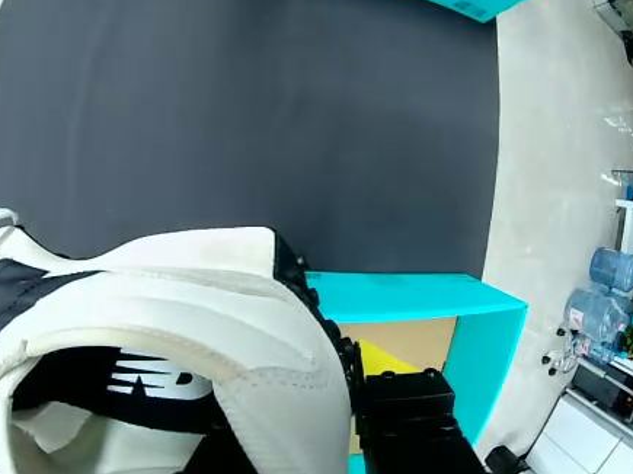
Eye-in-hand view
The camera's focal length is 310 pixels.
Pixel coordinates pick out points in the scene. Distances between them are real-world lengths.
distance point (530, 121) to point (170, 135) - 1.666 m
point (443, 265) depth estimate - 0.418 m
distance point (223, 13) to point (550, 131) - 1.761 m
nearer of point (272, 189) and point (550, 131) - point (272, 189)
